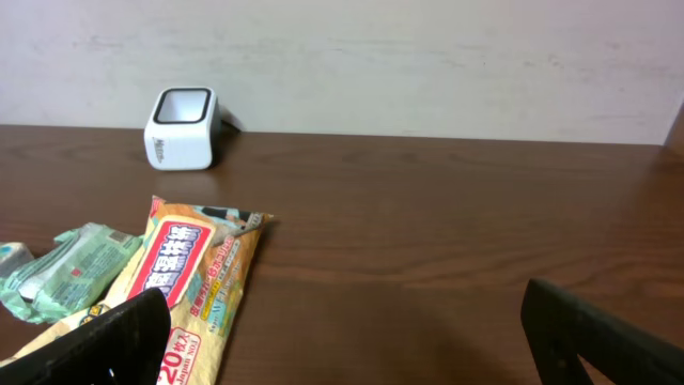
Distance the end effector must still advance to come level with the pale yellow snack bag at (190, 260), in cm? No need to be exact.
15 centimetres or so.
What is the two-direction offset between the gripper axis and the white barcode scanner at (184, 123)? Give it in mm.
Move the gripper 212 millimetres to the left and 40 millimetres down.
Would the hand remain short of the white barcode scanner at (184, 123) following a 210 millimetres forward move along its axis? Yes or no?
Yes
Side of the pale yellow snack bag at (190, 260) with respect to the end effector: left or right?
Looks like left.
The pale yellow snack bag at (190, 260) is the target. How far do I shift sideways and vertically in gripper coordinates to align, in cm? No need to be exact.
In the gripper's frame, pointing the fingers straight at the pale yellow snack bag at (190, 260) calls for a shift of 12 centimetres to the left and 9 centimetres down.
